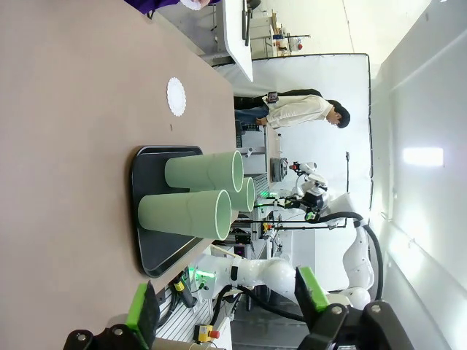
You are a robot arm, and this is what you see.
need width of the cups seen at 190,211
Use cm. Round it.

roughly 7 cm

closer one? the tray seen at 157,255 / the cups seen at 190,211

The nearer one is the cups.

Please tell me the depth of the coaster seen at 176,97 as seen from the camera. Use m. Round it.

I'd say 0.64 m.

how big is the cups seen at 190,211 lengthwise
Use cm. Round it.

17 cm end to end.

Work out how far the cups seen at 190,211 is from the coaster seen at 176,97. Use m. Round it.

Just about 0.35 m.

